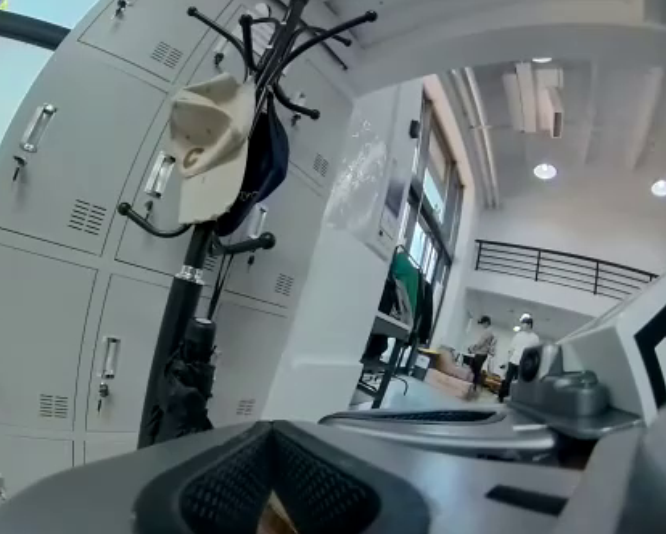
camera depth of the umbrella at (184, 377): 24.8 cm.
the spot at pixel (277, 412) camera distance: 77.0 cm.
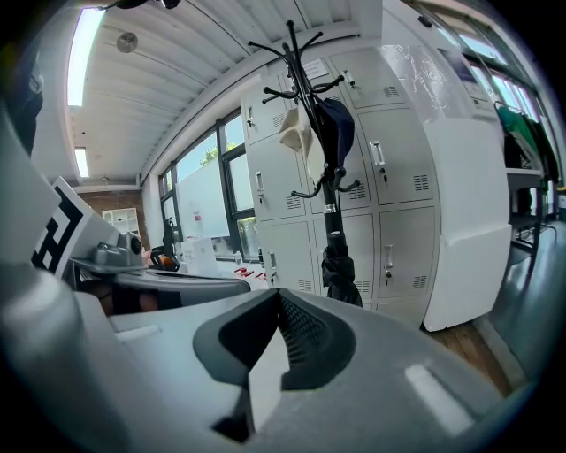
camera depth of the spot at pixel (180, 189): 241.5 cm.
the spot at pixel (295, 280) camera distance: 68.4 cm.
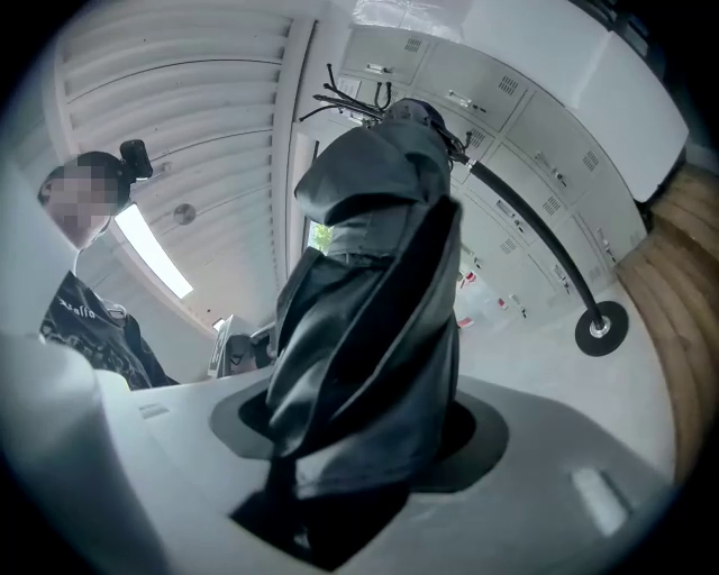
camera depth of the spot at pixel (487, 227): 68.7 cm.
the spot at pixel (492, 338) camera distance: 106.0 cm.
